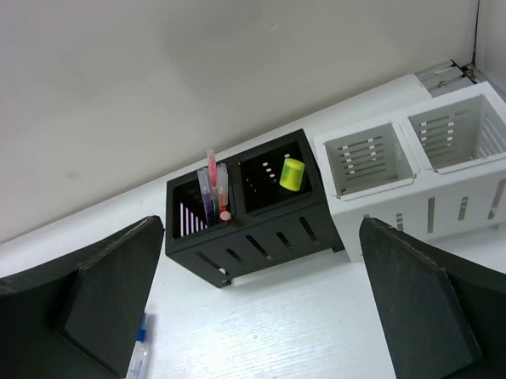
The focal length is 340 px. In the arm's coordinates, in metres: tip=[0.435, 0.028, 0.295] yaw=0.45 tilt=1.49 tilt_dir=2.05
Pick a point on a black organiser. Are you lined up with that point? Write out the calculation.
Black organiser: at (280, 225)
Going straight down, the gripper lands at: (356, 343)
Error right in the image ≈ -0.047 m
Error up in the image ≈ 0.100 m
Image right, in the arm's axes = (cos(yaw), sin(yaw)) = (cos(0.45), sin(0.45)) = (0.900, 0.435)
Image up, in the arm's axes = (-sin(yaw), cos(yaw)) = (-0.435, 0.900)
Move = error right * image right + error up * image up = -0.047 * (0.900, 0.435) + 0.100 * (-0.435, 0.900) = (-0.086, 0.070) m
Target = tip + move = (0.435, 0.028) + (-0.086, 0.070) = (0.349, 0.098) m
Length of the move = sqrt((-0.086)^2 + 0.070^2) = 0.111 m
Lined up (within 0.02 m)? 0.111 >= 0.02, so no
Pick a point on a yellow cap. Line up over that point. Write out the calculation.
Yellow cap: at (292, 168)
Going straight down, the gripper lands at: (356, 343)
Error right in the image ≈ -0.028 m
Error up in the image ≈ 0.166 m
Image right, in the arm's axes = (cos(yaw), sin(yaw)) = (cos(0.45), sin(0.45)) = (0.900, 0.435)
Image up, in the arm's axes = (-sin(yaw), cos(yaw)) = (-0.435, 0.900)
Move = error right * image right + error up * image up = -0.028 * (0.900, 0.435) + 0.166 * (-0.435, 0.900) = (-0.097, 0.137) m
Target = tip + move = (0.435, 0.028) + (-0.097, 0.137) = (0.338, 0.165) m
Length of the move = sqrt((-0.097)^2 + 0.137^2) = 0.168 m
Lined up before the move (within 0.02 m)? 0.168 >= 0.02, so no
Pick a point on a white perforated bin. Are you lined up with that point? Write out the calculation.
White perforated bin: at (387, 172)
Going straight down, the gripper lands at: (356, 343)
Error right in the image ≈ 0.075 m
Error up in the image ≈ 0.185 m
Image right, in the arm's axes = (cos(yaw), sin(yaw)) = (cos(0.45), sin(0.45)) = (0.900, 0.435)
Image up, in the arm's axes = (-sin(yaw), cos(yaw)) = (-0.435, 0.900)
Move = error right * image right + error up * image up = 0.075 * (0.900, 0.435) + 0.185 * (-0.435, 0.900) = (-0.013, 0.199) m
Target = tip + move = (0.435, 0.028) + (-0.013, 0.199) = (0.422, 0.227) m
Length of the move = sqrt((-0.013)^2 + 0.199^2) = 0.199 m
Lined up (within 0.02 m)? 0.199 >= 0.02, so no
